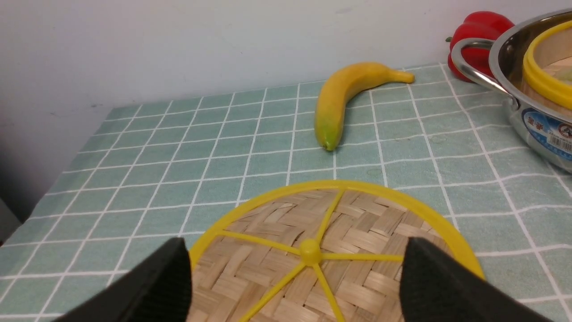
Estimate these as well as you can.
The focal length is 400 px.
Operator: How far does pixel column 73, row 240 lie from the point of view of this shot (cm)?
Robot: 36.6 centimetres
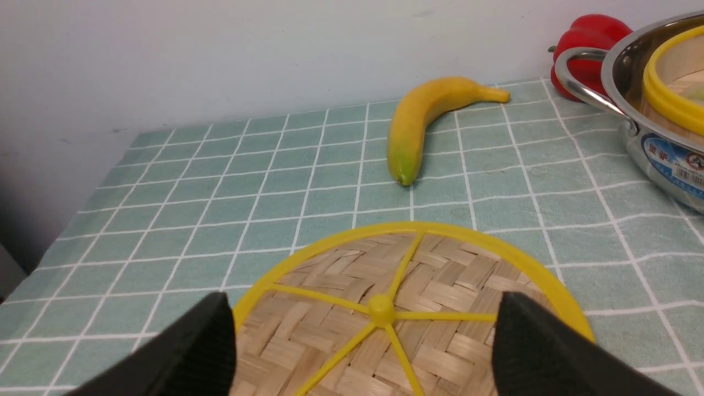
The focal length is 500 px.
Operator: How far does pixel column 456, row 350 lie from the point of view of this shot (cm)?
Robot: 25.3 centimetres
